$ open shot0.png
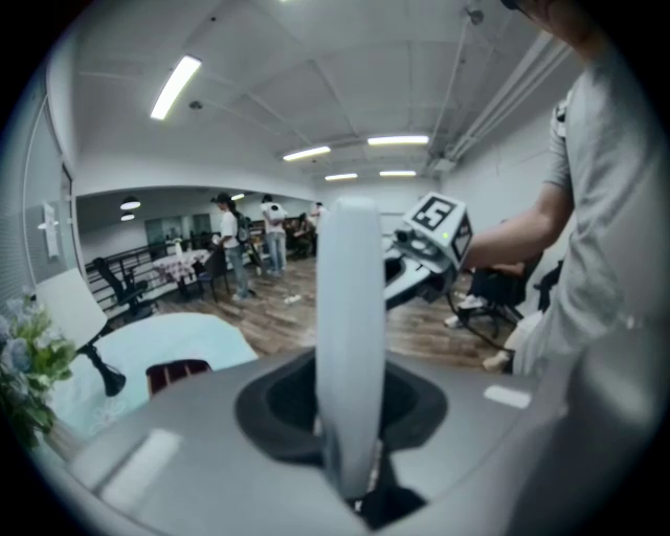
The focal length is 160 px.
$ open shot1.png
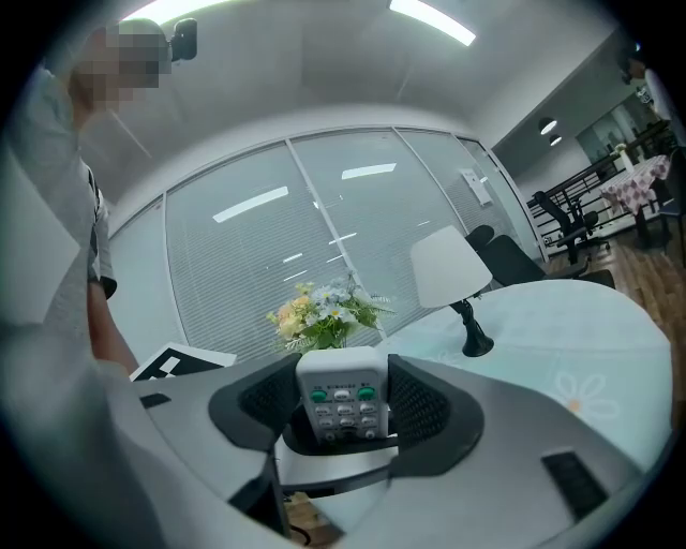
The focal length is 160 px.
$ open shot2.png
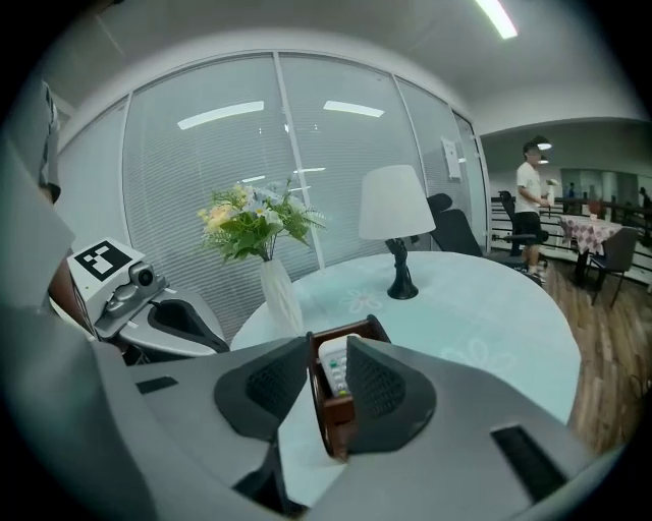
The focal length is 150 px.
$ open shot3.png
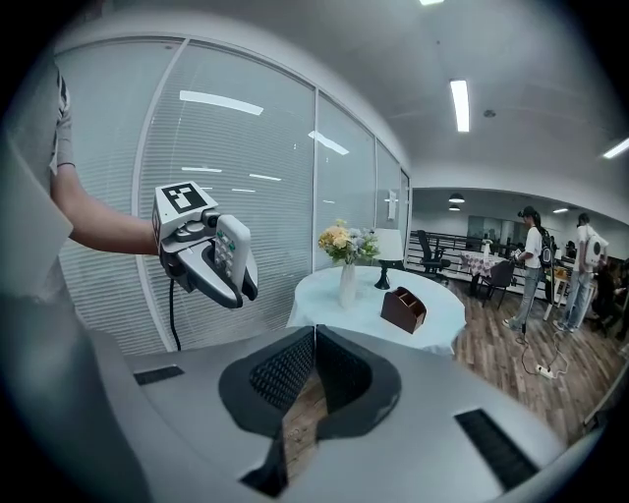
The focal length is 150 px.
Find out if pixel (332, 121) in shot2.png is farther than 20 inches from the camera yes
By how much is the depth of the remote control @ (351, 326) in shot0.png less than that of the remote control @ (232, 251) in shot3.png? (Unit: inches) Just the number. 3.2
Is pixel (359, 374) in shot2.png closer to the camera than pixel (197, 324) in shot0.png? yes
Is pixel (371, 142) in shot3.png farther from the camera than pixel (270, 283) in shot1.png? yes
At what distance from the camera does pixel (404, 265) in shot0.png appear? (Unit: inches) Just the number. 8.2
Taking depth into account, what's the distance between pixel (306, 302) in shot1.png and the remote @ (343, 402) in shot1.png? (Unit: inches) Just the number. 11.6
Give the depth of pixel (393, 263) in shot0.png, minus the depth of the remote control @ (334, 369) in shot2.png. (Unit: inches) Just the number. 3.2
